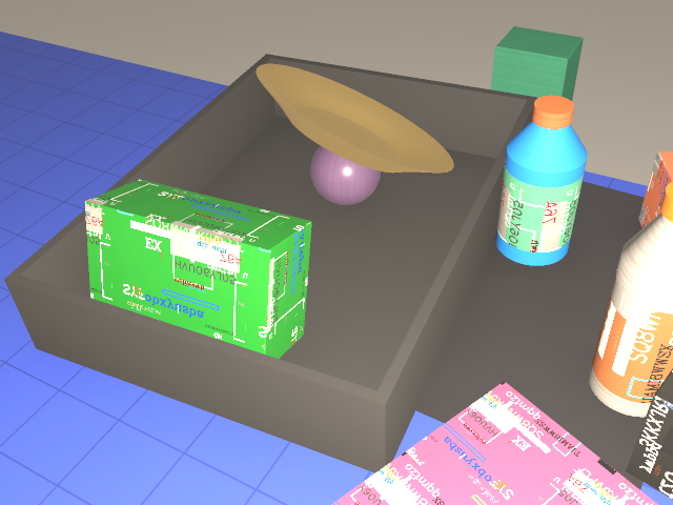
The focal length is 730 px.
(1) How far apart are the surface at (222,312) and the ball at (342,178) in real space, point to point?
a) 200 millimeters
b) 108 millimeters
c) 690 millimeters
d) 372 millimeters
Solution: a)
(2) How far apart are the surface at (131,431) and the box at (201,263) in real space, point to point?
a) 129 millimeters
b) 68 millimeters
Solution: a)
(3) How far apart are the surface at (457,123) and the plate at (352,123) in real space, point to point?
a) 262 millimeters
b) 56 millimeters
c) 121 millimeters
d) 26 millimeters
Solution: c)
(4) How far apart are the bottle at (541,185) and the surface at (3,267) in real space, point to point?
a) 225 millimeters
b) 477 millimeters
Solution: b)
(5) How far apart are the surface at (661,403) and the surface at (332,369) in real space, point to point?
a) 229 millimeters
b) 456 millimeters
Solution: a)
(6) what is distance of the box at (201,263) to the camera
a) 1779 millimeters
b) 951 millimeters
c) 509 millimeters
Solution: c)
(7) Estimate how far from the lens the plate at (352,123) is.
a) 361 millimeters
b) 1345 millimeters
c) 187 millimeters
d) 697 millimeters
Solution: d)
